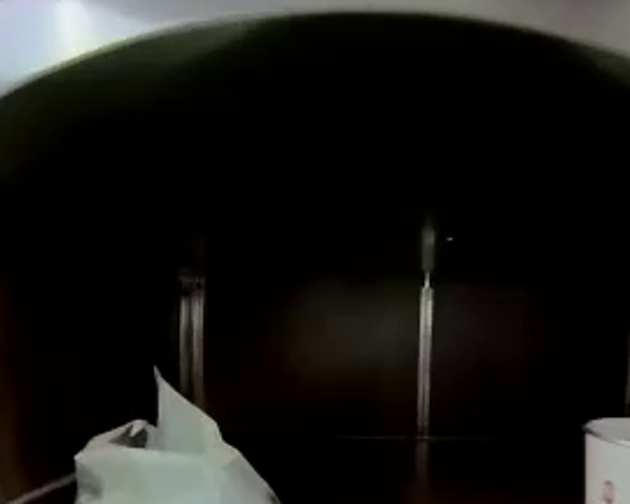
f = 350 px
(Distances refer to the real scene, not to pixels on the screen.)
Prompt: distance the spot at pixel column 390, row 316 and the spot at pixel column 421, row 260
Use a full sentence.
Response: A string stretched from the spot at pixel column 390, row 316 to the spot at pixel column 421, row 260 would measure 8.4 centimeters.

Prompt: Depth to the spot at pixel column 421, row 260, please. Use a full sentence.
Response: The spot at pixel column 421, row 260 sits 45.3 centimeters from the camera.

Prompt: in the picture how much farther away the spot at pixel column 390, row 316 is than the spot at pixel column 232, row 498
Use a full sentence.
Response: The camera's distance to the spot at pixel column 390, row 316 is greater than its distance to the spot at pixel column 232, row 498 by 28.1 centimeters.

Prompt: Distance of the spot at pixel column 414, row 372 from the lens? Use a full sentence.
Response: The depth at the spot at pixel column 414, row 372 is 42.5 centimeters.

Prompt: Estimate the true distance between the spot at pixel column 183, row 285 and the spot at pixel column 327, row 358. Reply in plain English.
Response: Straight-line distance, the spot at pixel column 183, row 285 to the spot at pixel column 327, row 358: 21.1 centimeters.

Prompt: Can you tell how far the spot at pixel column 199, row 446 is from the camera? Use a full sentence.
Response: In this image, the depth of the spot at pixel column 199, row 446 is roughly 18.1 centimeters.

Prompt: Compute the norm of the vector from the spot at pixel column 414, row 372 to the spot at pixel column 199, row 446. Use a full sentence.
Response: The straight-line distance between the spot at pixel column 414, row 372 and the spot at pixel column 199, row 446 is 31.6 centimeters.

Prompt: what is distance of the spot at pixel column 183, row 285 to the camera
Use a full sentence.
Response: From where the picture was taken, the spot at pixel column 183, row 285 is about 48.1 centimeters away.

